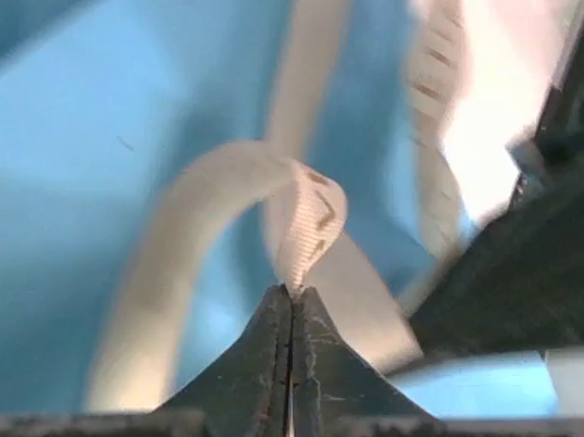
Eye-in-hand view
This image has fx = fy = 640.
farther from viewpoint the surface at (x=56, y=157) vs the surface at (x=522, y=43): the surface at (x=522, y=43)
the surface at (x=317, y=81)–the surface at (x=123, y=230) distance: 8.5cm
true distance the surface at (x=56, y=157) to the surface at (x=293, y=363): 7.6cm
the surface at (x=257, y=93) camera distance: 18.7cm
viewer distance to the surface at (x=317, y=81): 20.3cm
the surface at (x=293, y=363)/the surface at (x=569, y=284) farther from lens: the surface at (x=569, y=284)
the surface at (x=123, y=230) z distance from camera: 14.9cm
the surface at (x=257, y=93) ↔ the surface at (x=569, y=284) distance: 9.9cm
